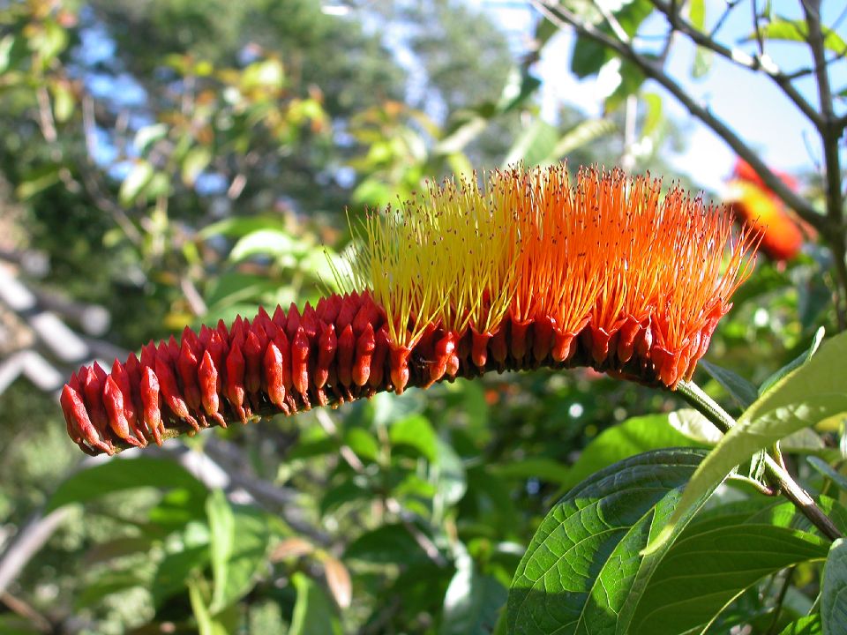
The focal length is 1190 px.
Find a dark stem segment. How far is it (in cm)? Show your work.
Pixel: (770, 465)
Edges: (680, 382), (841, 537)
Apparent size = sqrt((841 - 680)^2 + (537 - 382)^2) = 223 px
Real size: about 4.3 cm
Distance from the camera = focal length * real size / apparent size = 1190 * 4.3 / 223 = 22.9 cm
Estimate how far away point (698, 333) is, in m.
0.23
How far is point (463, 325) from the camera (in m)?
0.24
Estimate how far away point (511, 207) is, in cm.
24.3
